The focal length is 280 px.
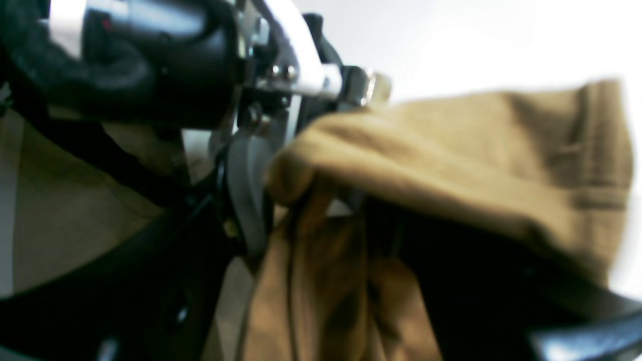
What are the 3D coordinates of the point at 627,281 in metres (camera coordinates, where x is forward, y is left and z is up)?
(0.167, -0.191, -0.063)

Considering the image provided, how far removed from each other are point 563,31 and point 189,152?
340mm

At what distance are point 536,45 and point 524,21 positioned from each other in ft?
0.094

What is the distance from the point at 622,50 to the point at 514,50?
91mm

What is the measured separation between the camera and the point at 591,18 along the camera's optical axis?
9.67 inches

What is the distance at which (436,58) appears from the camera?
0.798 feet

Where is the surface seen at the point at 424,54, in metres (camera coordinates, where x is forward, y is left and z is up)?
(0.245, -0.091, 0.113)

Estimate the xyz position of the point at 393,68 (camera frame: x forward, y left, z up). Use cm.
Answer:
(24.2, -6.4, 9.9)

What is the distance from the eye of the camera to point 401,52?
247 millimetres

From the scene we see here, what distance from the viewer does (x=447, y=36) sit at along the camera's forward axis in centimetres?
24.9

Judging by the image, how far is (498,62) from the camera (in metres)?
0.237

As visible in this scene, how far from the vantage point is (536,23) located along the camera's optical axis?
0.248m

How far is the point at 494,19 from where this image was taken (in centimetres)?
25.2

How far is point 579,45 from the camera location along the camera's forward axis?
23.7cm

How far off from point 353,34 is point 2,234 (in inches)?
47.04

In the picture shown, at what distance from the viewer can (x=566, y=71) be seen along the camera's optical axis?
0.751 ft
